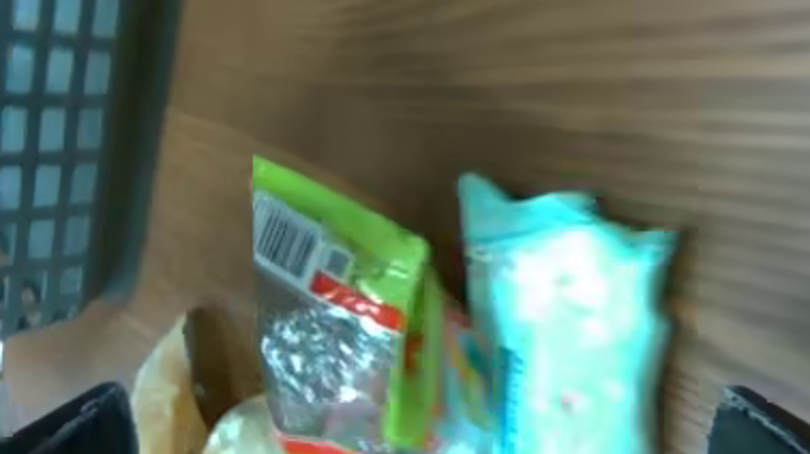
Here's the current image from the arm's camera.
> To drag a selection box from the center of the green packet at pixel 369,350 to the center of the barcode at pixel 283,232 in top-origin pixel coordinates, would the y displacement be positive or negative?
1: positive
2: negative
2
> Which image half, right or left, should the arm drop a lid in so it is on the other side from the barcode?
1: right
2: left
1
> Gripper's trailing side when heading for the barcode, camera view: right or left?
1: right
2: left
1
